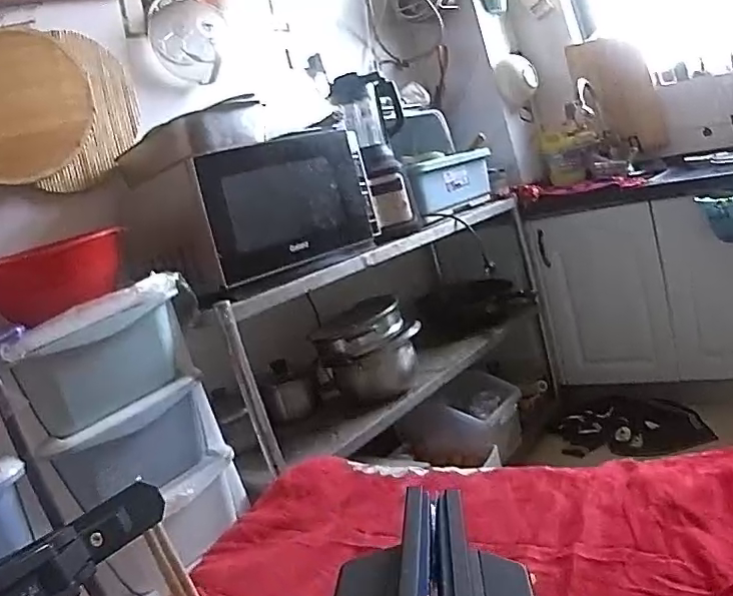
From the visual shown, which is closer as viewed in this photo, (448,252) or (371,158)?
(371,158)

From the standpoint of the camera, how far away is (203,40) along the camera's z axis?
4.769ft

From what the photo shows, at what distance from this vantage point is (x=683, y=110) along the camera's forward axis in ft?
6.580

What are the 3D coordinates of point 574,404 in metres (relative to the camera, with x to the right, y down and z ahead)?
(0.707, 0.357, 1.994)

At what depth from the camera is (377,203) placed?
148.9 cm

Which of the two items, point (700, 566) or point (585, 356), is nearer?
point (700, 566)

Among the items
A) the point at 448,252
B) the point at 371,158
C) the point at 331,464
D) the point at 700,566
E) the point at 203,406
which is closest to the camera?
the point at 700,566

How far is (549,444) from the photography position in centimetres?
183.2

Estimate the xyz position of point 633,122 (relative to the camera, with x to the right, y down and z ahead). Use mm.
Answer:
(968, -671, 2068)

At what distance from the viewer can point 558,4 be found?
7.134 ft

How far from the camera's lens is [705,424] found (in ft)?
5.315

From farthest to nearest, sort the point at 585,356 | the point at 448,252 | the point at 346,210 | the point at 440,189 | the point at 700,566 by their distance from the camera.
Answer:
the point at 448,252
the point at 585,356
the point at 440,189
the point at 346,210
the point at 700,566

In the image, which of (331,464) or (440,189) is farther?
(440,189)

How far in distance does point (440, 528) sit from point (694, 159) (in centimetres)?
212.6

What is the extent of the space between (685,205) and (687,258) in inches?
6.31

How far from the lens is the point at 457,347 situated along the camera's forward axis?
170.0cm

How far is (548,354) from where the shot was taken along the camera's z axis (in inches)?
78.21

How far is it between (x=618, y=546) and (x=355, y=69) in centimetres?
184.6

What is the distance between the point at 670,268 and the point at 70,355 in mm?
1595

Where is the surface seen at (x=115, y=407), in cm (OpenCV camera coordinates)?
(-41.6, 17.0, 94.4)

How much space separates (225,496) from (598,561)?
82.2 cm

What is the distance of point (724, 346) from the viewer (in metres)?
1.648

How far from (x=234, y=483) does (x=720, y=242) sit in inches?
56.67
